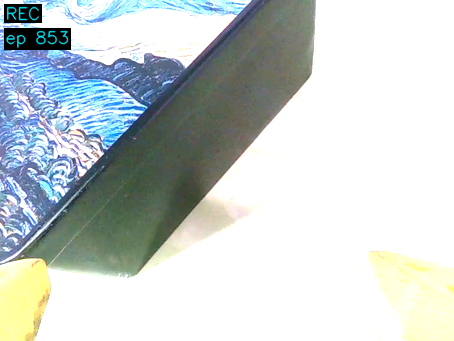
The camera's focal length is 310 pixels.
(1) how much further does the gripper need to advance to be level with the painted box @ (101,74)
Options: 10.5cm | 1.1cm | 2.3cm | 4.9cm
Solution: 4.9cm
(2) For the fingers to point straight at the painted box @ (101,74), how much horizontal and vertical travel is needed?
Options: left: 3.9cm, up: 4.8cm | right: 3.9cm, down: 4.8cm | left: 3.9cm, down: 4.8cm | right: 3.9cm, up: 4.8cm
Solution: left: 3.9cm, up: 4.8cm
